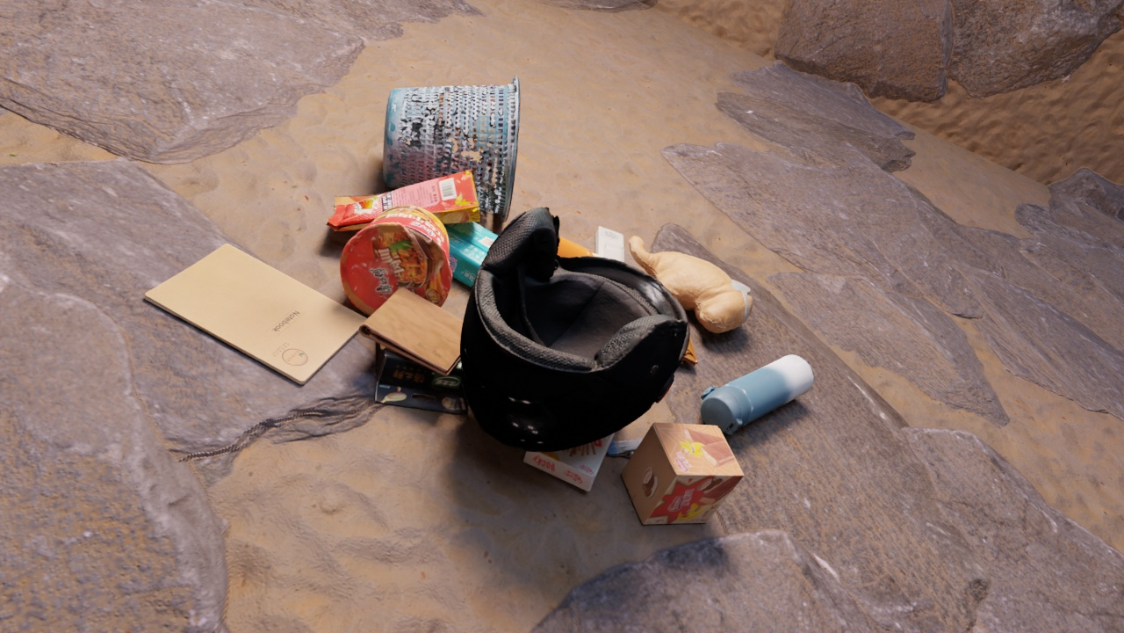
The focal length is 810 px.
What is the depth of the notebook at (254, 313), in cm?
95.3
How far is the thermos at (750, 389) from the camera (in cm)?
115.2
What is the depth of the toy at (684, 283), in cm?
131.0
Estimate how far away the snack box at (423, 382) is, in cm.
96.6
